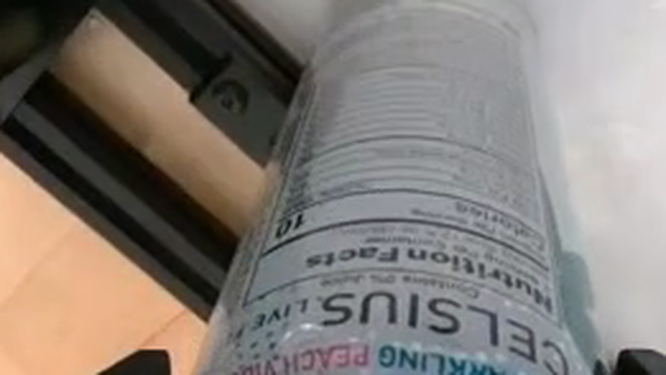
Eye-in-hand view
<question>Find how much deeper point <26, 248> is than point <654, 24> in this image.</question>
<answer>Roughly 1.9 inches</answer>
<question>What is the Euclidean distance between point <511, 312> and point <654, 24>?</question>
<answer>Roughly 6.3 inches</answer>
<question>camera to the black frame rail @ <185, 29> distance pls</question>
<answer>Roughly 9.0 inches</answer>
<question>Do you think point <511, 312> or point <572, 172> is closer to the camera?</question>
<answer>Point <511, 312></answer>
<question>point <302, 253> further than 10 inches from cam
Reply YES or NO.</question>
<answer>NO</answer>
